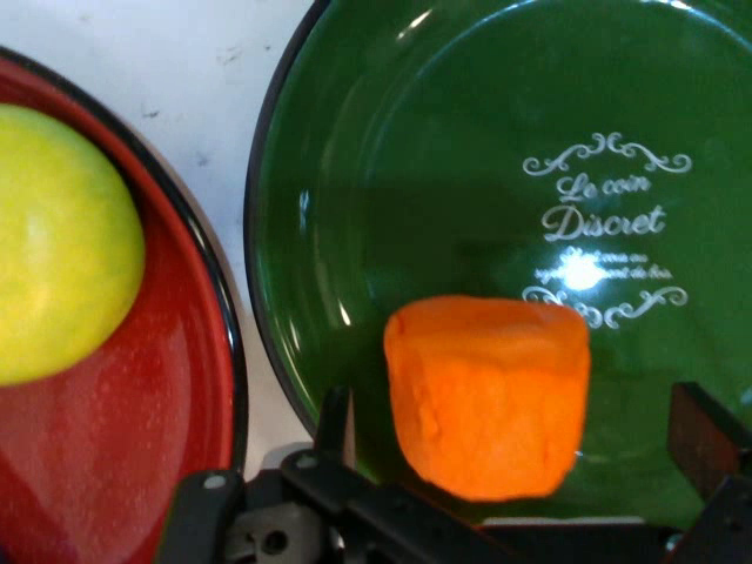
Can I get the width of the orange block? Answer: around 5.6 centimetres
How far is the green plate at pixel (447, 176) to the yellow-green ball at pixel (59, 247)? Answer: around 12.5 centimetres
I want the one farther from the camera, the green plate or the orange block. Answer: the green plate
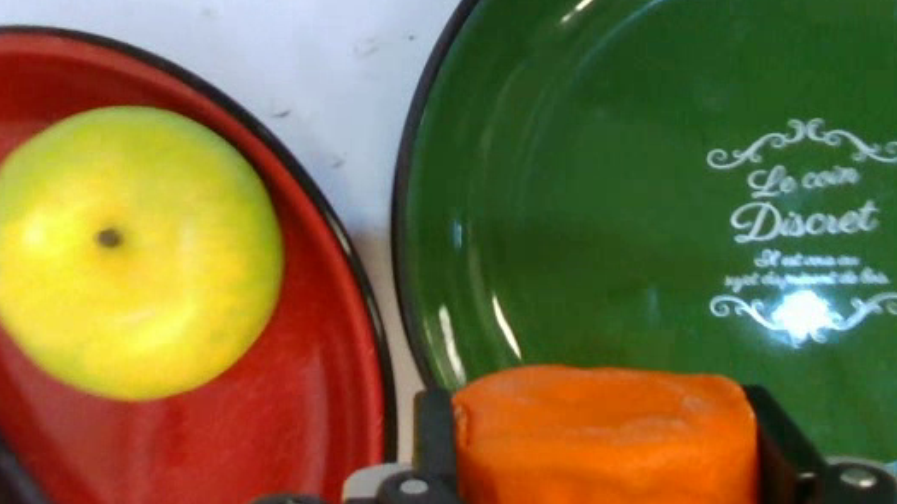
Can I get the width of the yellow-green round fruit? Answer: around 7.8 centimetres
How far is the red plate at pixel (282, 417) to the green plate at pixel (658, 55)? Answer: around 16.2 centimetres
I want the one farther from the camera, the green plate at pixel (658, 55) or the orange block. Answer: the green plate
